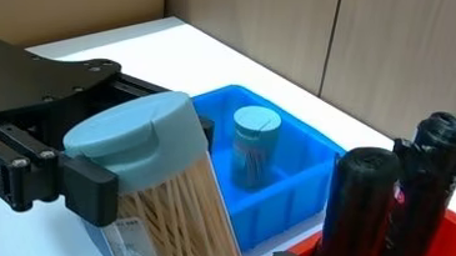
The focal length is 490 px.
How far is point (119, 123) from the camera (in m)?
0.168
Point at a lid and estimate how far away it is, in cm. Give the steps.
Pixel: (146, 137)
Opposite edges: (93, 161), (199, 122)
Span in pixels = sqrt((199 - 93)^2 + (161 - 122)^2) = 113 px
Actual span ≈ 3.8 cm
Distance = focal length * actual span / span in pixels = 490 * 3.8 / 113 = 16.5 cm
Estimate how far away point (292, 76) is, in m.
0.748
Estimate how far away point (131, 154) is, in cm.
16.0
